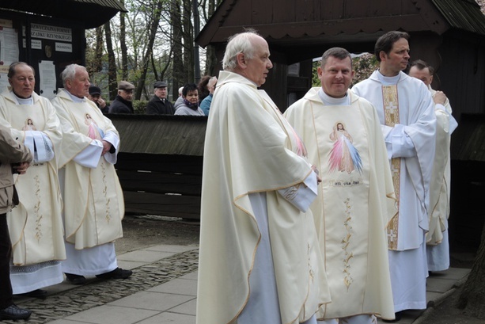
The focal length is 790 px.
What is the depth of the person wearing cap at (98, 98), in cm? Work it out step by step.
Edge pixels: (90, 85), (106, 114)
Real size ~ 43.2 cm
Size in the image = sqrt((106 - 90)**2 + (114 - 85)**2) = 33 px
Depth = focal length * real size / size in the image = 790 * 43.2 / 33 = 1034.2 cm
